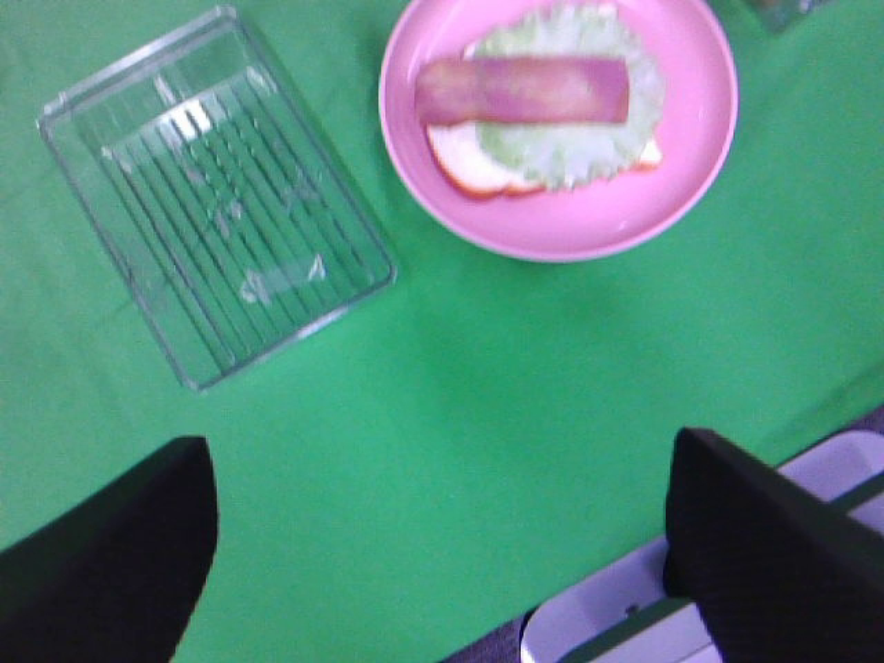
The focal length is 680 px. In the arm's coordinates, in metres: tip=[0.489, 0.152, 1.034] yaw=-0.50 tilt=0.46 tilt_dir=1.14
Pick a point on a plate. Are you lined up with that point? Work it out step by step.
Plate: at (580, 242)
Spot straight below the gripper: (445, 399)
Offset right in the picture ≈ 0.080 m
Offset up in the picture ≈ 0.095 m
Picture right, in the arm's axes = (cos(yaw), sin(yaw)) = (cos(-0.50), sin(-0.50)) = (0.878, -0.479)
Picture up, in the arm's axes = (-sin(yaw), cos(yaw)) = (0.479, 0.878)
Move = offset right × picture right + offset up × picture up = 0.080 × (0.878, -0.479) + 0.095 × (0.479, 0.878) = (0.116, 0.045) m
Goal = tip + move = (0.489, 0.152) + (0.116, 0.045) = (0.605, 0.197) m
Distance to move = √(0.116² + 0.045²) = 0.124 m
Lined up (within 0.02 m)? 0.124 ≥ 0.02, so no
